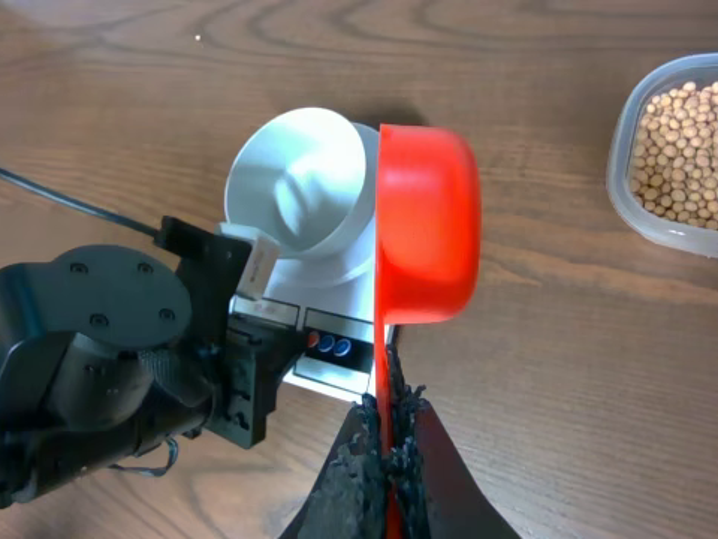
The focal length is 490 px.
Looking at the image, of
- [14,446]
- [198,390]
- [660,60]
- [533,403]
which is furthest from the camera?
[660,60]

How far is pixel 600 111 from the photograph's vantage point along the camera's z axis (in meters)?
0.360

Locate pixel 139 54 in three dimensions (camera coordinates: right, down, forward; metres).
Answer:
(-0.279, -0.274, 0.624)

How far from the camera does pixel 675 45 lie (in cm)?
34.9

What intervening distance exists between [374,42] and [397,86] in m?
0.060

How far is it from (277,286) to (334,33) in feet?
0.889

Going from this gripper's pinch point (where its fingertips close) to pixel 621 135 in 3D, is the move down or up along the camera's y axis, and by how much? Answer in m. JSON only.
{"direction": "up", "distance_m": 0.114}

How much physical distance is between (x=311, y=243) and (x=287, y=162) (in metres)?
0.073

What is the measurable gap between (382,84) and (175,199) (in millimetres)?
249

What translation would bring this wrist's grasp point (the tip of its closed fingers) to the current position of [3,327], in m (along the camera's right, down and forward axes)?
(-0.126, -0.014, 0.076)

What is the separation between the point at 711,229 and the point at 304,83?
1.257ft

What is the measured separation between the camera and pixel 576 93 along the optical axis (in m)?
0.372

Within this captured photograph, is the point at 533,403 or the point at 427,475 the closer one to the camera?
the point at 427,475

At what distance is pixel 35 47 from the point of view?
29.09 inches

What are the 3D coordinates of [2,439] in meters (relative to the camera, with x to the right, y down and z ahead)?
(-0.143, 0.068, 0.198)

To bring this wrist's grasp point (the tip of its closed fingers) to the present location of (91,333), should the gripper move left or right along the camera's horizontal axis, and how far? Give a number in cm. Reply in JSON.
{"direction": "left", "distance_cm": 10.2}

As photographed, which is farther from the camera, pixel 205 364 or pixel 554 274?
pixel 554 274

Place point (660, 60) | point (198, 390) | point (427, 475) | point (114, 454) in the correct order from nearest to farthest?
point (427, 475)
point (114, 454)
point (198, 390)
point (660, 60)

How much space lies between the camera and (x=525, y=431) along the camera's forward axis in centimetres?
32.5

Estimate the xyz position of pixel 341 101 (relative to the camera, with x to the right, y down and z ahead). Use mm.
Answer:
(-16, -162, 466)

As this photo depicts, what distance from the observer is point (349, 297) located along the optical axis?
384mm

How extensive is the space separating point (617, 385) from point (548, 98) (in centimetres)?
22.5

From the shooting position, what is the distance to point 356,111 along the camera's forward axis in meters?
0.456

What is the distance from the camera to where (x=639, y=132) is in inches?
11.18

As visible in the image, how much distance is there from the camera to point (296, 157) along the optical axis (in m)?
0.406

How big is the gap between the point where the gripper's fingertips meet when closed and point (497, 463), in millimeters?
268

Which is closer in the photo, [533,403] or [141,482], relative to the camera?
[533,403]
